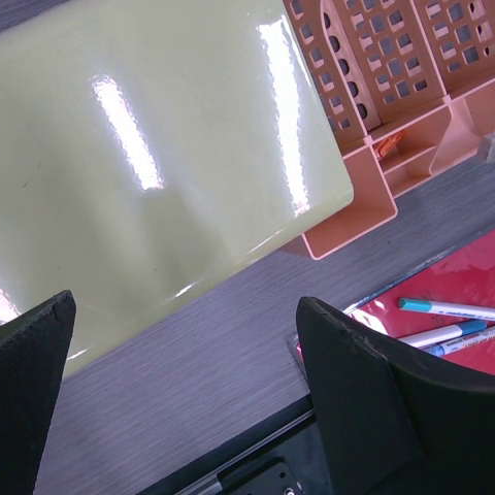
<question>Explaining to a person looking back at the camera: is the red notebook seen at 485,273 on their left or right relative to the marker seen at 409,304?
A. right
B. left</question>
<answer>B</answer>
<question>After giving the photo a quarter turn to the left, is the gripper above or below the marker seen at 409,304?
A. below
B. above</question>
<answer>A</answer>
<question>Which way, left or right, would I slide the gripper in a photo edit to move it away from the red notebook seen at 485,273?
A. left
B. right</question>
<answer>A</answer>
